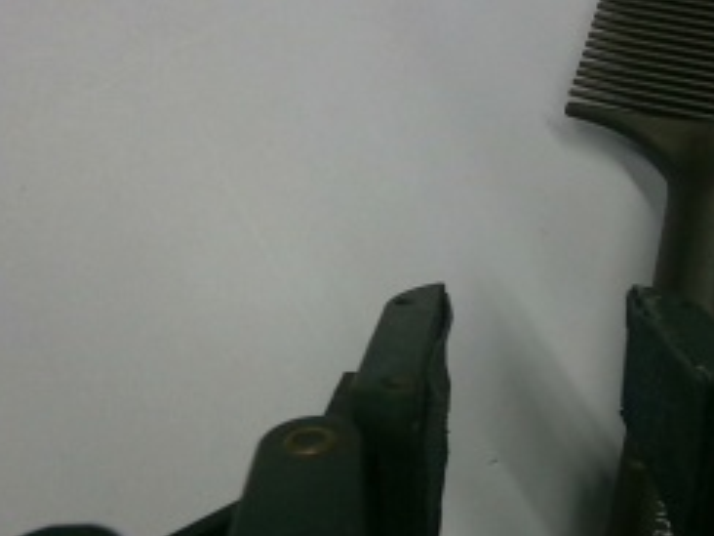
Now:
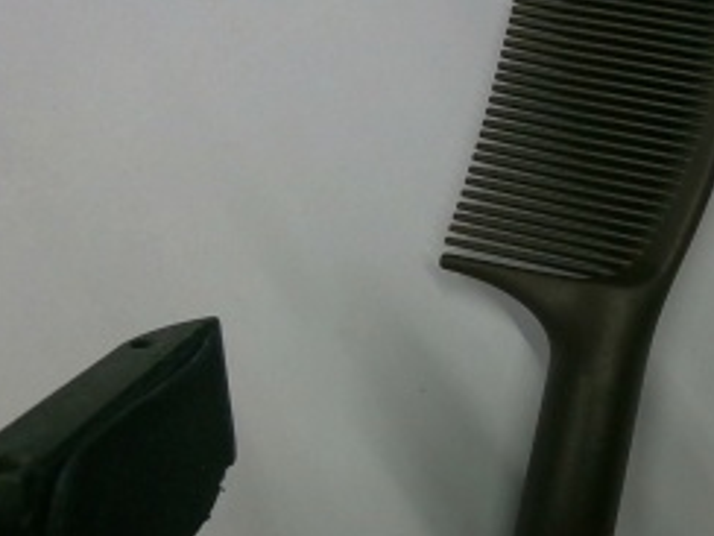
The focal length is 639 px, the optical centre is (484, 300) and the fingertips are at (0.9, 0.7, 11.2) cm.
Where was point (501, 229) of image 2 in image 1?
[619, 82]
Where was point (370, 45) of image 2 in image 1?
out of view
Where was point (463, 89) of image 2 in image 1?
out of view
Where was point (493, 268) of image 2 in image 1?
[613, 113]
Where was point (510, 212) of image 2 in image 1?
[627, 67]
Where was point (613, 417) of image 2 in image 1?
out of view
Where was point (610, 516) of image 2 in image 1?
out of view
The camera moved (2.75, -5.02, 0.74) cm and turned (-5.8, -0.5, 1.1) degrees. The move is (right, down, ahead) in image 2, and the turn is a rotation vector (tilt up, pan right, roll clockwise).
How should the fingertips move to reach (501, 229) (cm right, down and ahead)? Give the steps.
Same point in image 1: (619, 82)
Lens distortion: small
Corrected for the turn = (619, 82) rotated by (5.8, 0.5, -1.1) degrees = (626, 4)
Parallax in y = 4 - 229 = -225 px
Pixels from centre = 4 - 300 = -296 px
Depth = (focal length * move down - pixels from centre * move ahead) / parallax = (639 * (-5.02) - (-296) * 0.74) / (-225) = (-3207.78 - (-219.04)) / (-225) = -2988.74 / (-225) = 13.3 cm
Right of the camera = (x - centre x) * depth / focal length = (501 - 484) * 13.3 / 639 = 0.4 cm
Down from the camera = (y - centre y) * depth / focal length = (229 - 300) * 13.3 / 639 = -1.5 cm
Offset = (right, down, depth) - fingertips = (0.4, -1.5, 13.3) - (0.9, 0.7, 11.2) = (-0.5, -2.2, 2.1) cm
Between the fingers? no
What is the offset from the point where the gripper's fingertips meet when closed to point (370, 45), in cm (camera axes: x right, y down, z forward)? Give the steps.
Same point in image 1: out of view, so can't triangulate
Depth by eye ≈ 14.2 cm
Right of the camera = (x - centre x) * depth / focal length = (370 - 484) * 14.2 / 639 = -2.5 cm
Down from the camera = (y - centre y) * depth / focal length = (45 - 300) * 14.2 / 639 = -5.7 cm
Offset = (right, down, depth) - fingertips = (-2.5, -5.7, 14.2) - (0.9, 0.7, 11.2) = (-3.4, -6.4, 3.0) cm
Between the fingers? no
